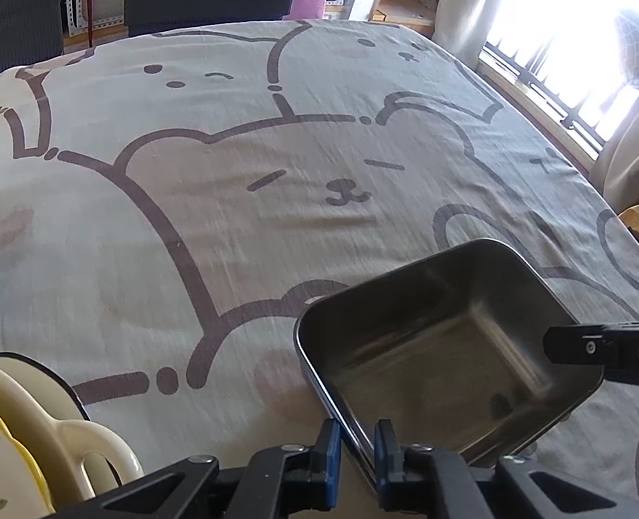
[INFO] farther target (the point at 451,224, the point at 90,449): The point at 451,224.
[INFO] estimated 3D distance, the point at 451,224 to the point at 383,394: 16.8 cm.
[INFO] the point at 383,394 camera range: 21.0 cm.
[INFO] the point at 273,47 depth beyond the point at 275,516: 39.6 cm.
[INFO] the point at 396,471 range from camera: 9.2 cm.
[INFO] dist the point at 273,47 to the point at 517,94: 243.7 cm.
